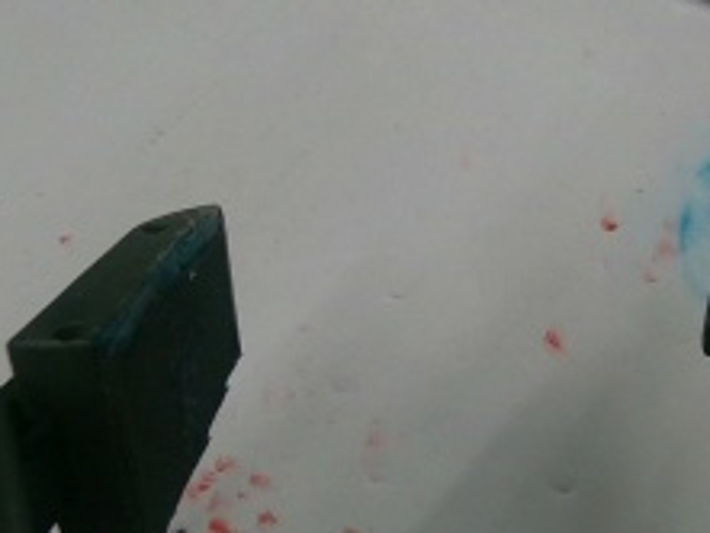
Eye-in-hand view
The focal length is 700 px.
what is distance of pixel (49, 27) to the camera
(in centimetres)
25.9 cm
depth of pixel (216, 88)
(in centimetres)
21.3 cm
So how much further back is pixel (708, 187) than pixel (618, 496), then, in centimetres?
2.4 cm
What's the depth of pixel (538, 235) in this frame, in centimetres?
15.1 cm
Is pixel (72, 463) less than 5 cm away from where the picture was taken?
no
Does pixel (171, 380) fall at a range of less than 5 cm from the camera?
no
